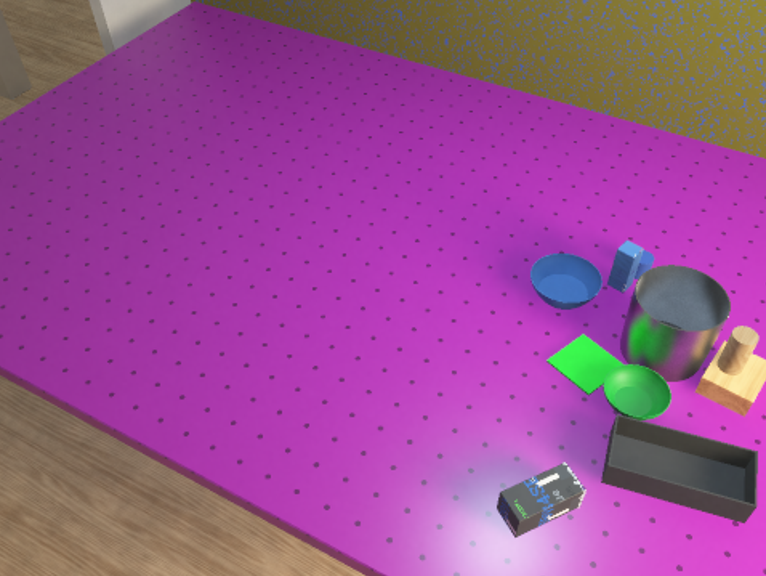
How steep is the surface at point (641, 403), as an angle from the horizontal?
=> 1 deg.
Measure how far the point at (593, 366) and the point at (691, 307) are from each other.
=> 17.0 cm.
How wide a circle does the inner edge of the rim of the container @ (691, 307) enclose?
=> 12.1 cm.
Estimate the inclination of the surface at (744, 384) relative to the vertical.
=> 90 deg.
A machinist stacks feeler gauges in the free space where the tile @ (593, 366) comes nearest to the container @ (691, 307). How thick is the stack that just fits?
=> 0.8 cm.
